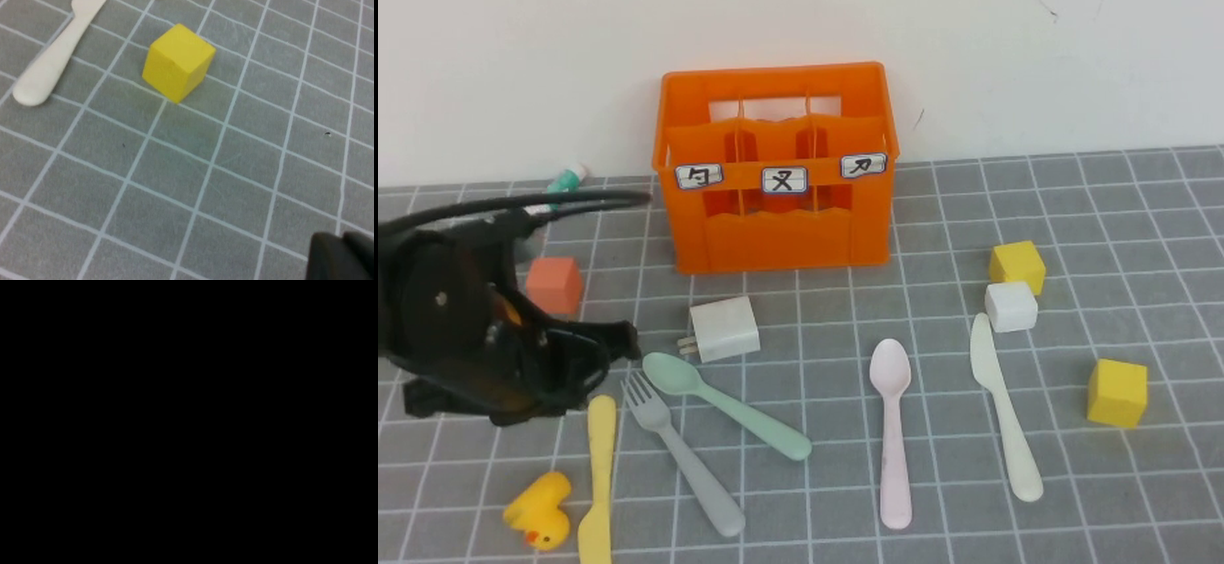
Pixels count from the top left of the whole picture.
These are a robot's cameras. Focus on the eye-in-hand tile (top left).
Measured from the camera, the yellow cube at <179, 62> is 287 mm away.
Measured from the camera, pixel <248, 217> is 276 mm away.
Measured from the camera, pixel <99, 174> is 263 mm away.
